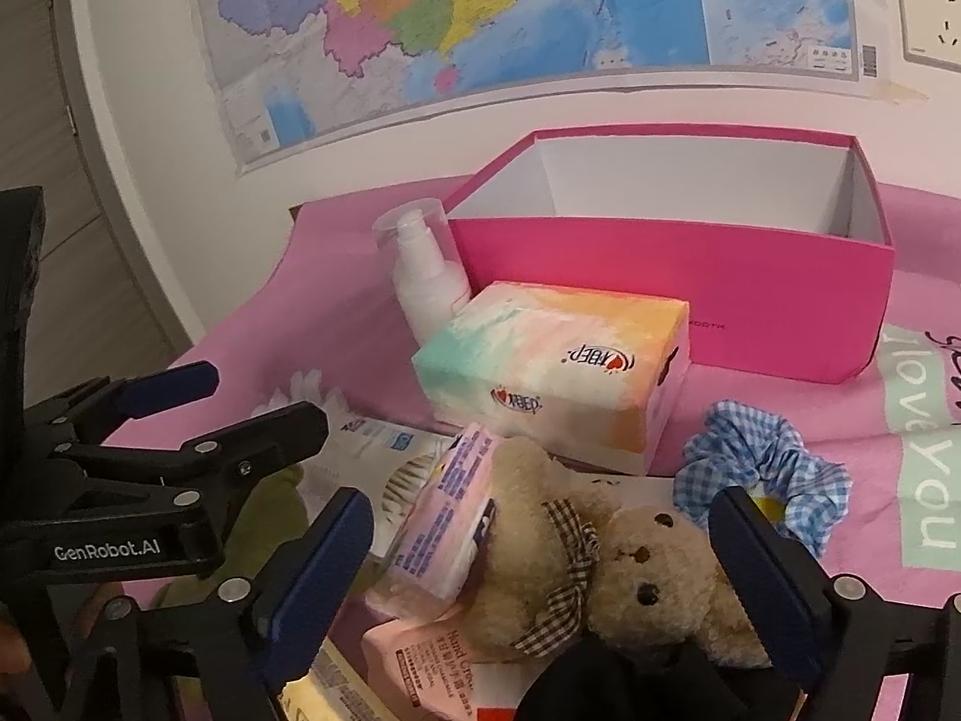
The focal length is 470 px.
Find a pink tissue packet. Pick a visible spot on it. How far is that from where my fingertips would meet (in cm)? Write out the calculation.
Where the fingertips would meet: at (546, 493), depth ≈ 12.9 cm
Pink tissue packet: at (448, 512), depth ≈ 15.3 cm
Forward = object depth - fingertip depth = 15.3 - 12.9 = 2.4 cm
Right of the fingertips ≈ -3.4 cm
Down from the fingertips ≈ 1.5 cm
Distance = sqrt(forward^2 + right^2 + down^2) = sqrt(2.4^2 + (-3.4)^2 + 1.5^2) = 4.4 cm
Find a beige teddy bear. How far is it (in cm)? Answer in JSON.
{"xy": [614, 573], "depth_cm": 13.3}
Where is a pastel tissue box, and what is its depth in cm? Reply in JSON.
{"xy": [561, 361], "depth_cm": 21.2}
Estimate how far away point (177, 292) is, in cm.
112.6
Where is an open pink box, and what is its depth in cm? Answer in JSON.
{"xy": [675, 293], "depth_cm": 24.4}
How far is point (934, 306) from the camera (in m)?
0.26
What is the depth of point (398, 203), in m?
0.54
